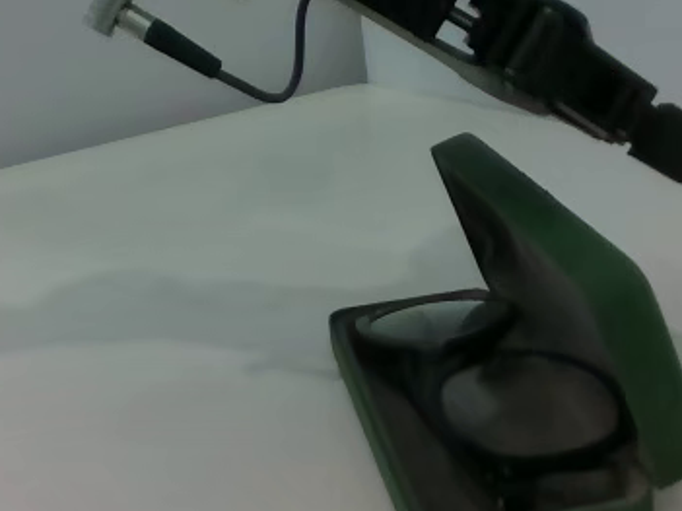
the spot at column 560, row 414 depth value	36 cm.
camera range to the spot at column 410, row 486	34 cm.
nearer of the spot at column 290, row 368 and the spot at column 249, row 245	The spot at column 290, row 368.
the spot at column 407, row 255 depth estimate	55 cm.
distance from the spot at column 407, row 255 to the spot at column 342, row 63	38 cm.
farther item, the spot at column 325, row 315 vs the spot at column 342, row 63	The spot at column 342, row 63.
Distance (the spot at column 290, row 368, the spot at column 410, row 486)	12 cm.
